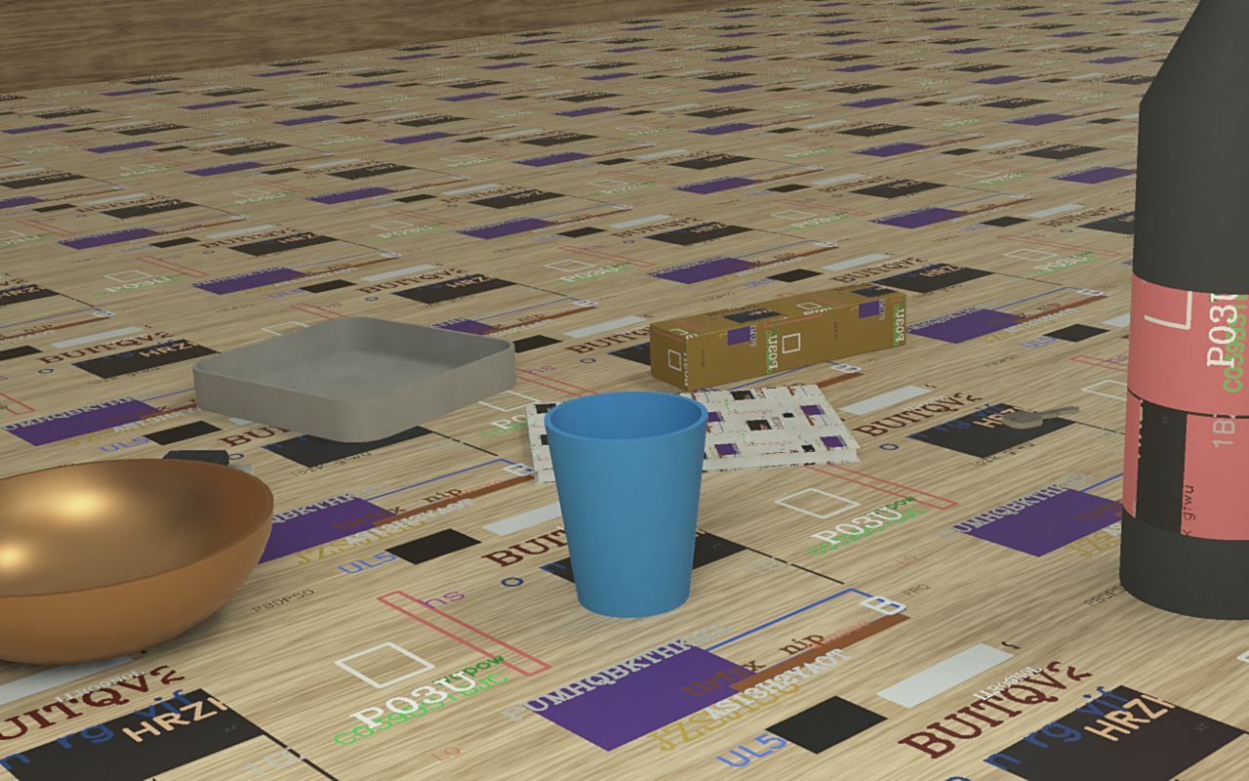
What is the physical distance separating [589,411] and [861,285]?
0.477m

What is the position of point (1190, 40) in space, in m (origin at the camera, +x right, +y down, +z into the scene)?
(0.249, -0.154, 0.779)

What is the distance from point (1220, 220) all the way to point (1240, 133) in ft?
0.126

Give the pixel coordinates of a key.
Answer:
(1034, 418)

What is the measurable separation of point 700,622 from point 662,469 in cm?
7.9

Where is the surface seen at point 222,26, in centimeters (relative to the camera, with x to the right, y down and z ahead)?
(-74.4, -67.4, 328.6)

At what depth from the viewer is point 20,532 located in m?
0.914

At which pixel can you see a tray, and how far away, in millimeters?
(355, 373), 1269 millimeters

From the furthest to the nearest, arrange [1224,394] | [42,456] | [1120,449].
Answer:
[42,456] > [1120,449] > [1224,394]

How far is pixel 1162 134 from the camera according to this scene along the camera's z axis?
781 millimetres

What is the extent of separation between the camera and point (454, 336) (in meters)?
1.273

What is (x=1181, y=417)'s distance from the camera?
804 mm

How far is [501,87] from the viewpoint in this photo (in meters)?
2.841

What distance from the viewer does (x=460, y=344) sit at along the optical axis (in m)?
1.272

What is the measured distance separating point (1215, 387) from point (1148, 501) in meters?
0.068

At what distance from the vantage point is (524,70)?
3.049 metres

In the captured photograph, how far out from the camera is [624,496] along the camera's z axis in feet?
2.706

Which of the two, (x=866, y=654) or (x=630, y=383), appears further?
(x=630, y=383)

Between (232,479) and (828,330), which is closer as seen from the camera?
(232,479)
